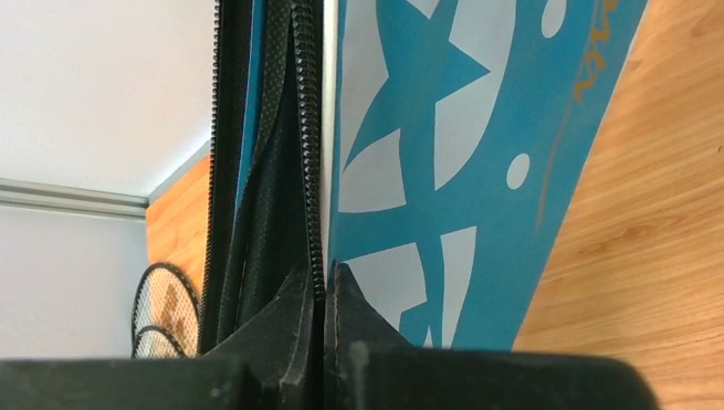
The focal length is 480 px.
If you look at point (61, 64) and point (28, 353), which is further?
point (28, 353)

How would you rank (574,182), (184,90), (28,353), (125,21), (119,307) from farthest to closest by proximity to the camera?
(119,307) > (28,353) > (184,90) > (125,21) > (574,182)

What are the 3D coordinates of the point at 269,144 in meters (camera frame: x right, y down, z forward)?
(-0.023, -0.015, 0.118)

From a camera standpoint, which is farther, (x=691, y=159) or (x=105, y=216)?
(x=105, y=216)

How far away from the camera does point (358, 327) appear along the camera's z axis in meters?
0.09

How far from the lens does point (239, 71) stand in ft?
0.37

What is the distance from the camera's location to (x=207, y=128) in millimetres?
619

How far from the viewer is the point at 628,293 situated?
0.894ft

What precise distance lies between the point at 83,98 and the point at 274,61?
502mm

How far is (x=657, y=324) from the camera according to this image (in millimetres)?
262

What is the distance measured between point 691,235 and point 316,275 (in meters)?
0.23

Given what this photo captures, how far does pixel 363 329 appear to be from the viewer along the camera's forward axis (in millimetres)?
92

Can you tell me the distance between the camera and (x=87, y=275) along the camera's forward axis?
68.2 centimetres

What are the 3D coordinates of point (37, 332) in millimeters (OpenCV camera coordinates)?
(-448, 175, 606)

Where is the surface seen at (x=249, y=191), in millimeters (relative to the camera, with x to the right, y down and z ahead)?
(-29, -3, 120)

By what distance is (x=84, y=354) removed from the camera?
640 mm

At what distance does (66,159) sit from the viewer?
0.61 meters

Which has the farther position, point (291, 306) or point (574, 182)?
point (574, 182)

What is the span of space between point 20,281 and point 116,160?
215 mm

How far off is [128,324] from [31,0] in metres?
0.49

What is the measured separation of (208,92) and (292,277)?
0.48 meters

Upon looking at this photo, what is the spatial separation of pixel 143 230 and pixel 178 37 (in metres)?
0.42

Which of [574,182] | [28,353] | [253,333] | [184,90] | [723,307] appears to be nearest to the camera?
[253,333]
